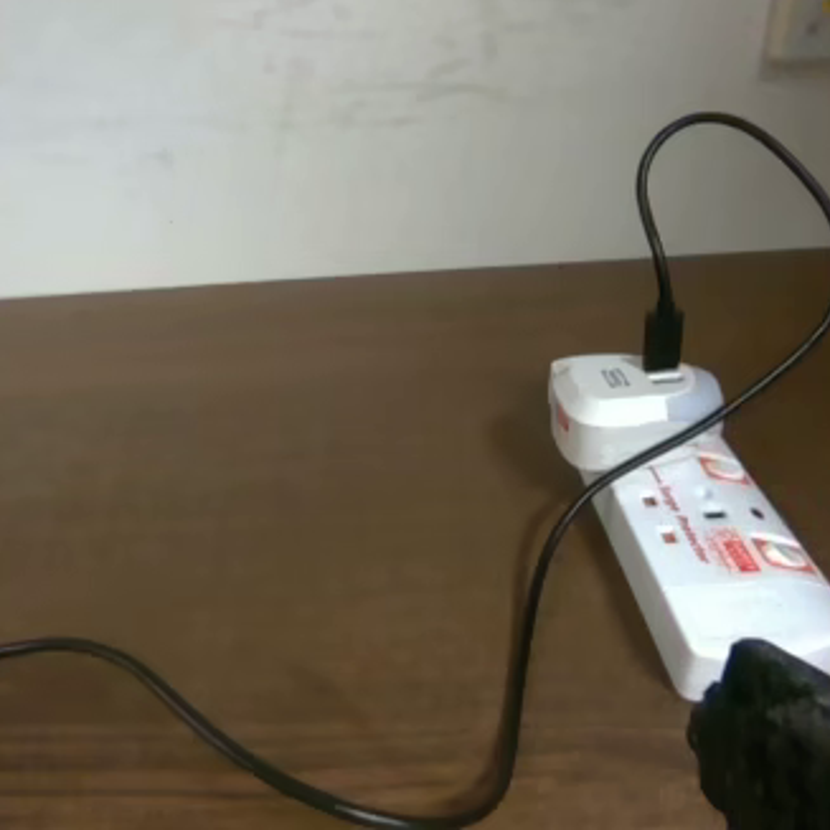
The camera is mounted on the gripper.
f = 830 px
Distance from the jaw tips to the white adapter along the approach axis? Tell me briefly.
Answer:
Roughly 169 millimeters.
The white adapter, left or right of the fingertips, and how much? Tell me briefly.
Answer:
Roughly 144 millimeters to the right for the white adapter.
